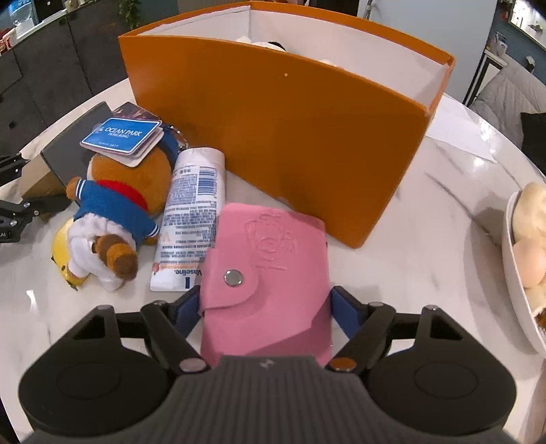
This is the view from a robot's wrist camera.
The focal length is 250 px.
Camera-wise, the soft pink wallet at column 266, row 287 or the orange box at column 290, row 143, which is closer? the soft pink wallet
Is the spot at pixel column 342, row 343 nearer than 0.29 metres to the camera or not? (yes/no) yes
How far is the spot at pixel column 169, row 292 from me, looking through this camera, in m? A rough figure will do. around 0.15 metres
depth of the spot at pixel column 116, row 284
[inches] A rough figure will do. around 6 inches
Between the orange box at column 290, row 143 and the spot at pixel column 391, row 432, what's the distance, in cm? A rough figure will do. around 14 centimetres
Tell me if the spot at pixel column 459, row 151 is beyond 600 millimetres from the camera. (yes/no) no
